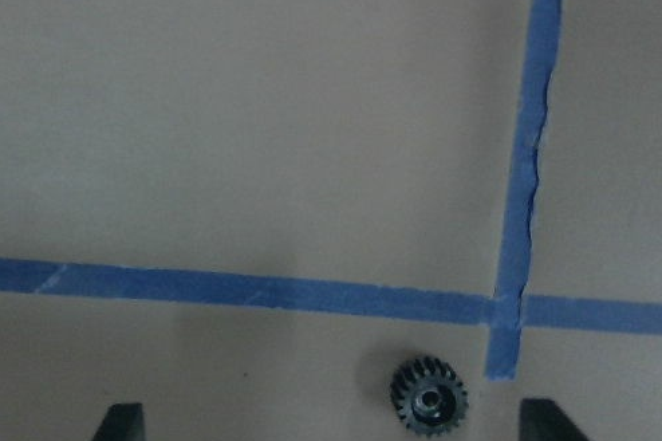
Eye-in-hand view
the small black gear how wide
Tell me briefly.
Around 22 mm across.
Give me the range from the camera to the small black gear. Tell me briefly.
191 mm, roughly.
